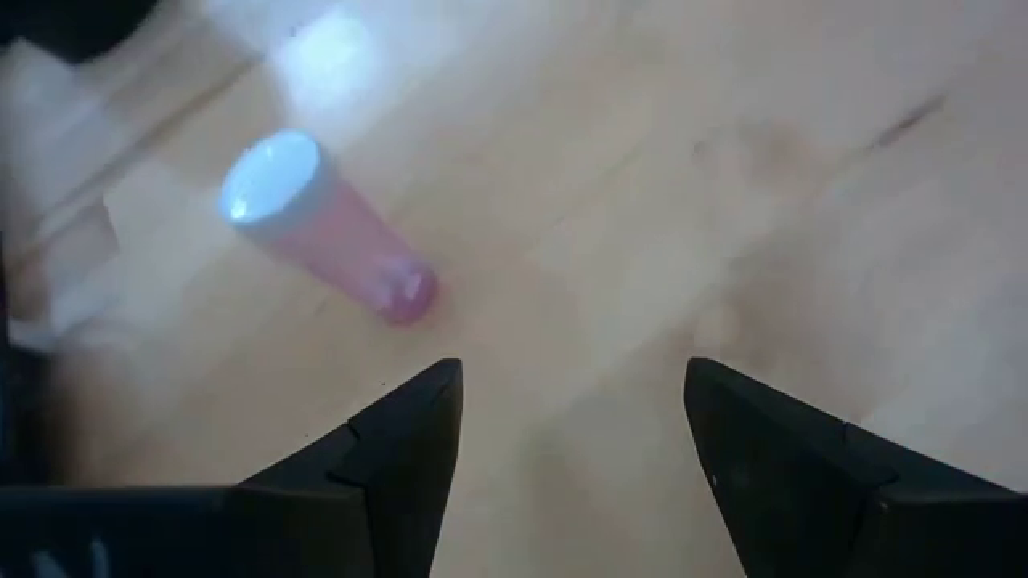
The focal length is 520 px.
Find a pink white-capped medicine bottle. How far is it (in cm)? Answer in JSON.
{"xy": [294, 207], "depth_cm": 11.0}
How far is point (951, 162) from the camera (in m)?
0.13
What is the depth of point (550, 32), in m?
0.20
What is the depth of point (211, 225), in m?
0.22
